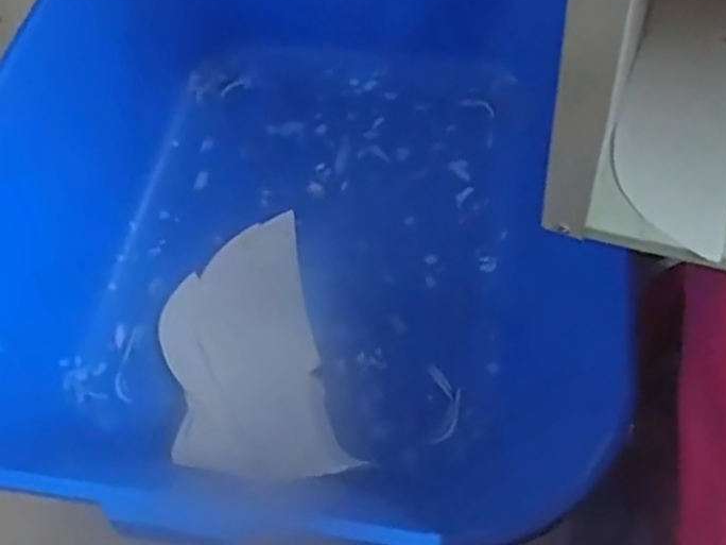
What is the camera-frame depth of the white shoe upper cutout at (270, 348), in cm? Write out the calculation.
Edges: (248, 227), (321, 476)
Actual span across the view ~ 21.8 cm
Span in the image = sqrt((321 - 248)**2 + (476 - 227)**2) = 259 px
Focal length ~ 760 px
Distance = focal length * actual span / span in the image = 760 * 21.8 / 259 = 64.0 cm
